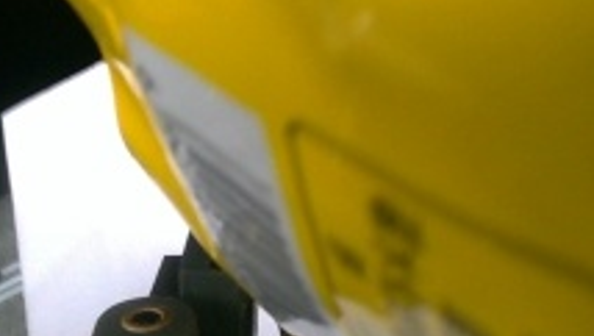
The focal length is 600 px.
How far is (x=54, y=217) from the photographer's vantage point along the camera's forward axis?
0.311 metres

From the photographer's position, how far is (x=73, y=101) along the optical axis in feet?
1.242

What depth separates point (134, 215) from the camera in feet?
0.967

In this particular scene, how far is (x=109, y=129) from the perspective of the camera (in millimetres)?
348

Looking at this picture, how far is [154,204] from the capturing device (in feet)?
0.975

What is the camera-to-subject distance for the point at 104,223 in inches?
11.69

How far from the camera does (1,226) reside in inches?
52.41
